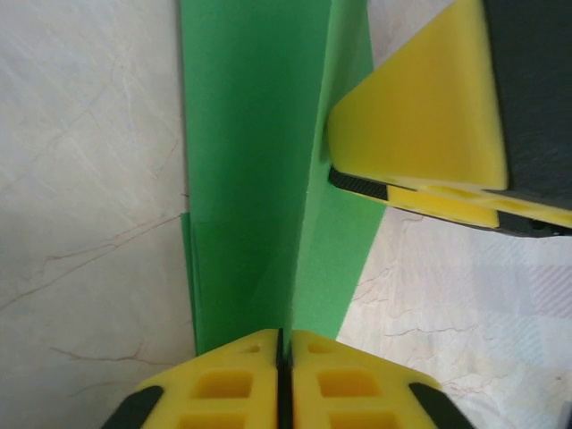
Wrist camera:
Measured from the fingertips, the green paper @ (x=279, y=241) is 1.2 inches away.
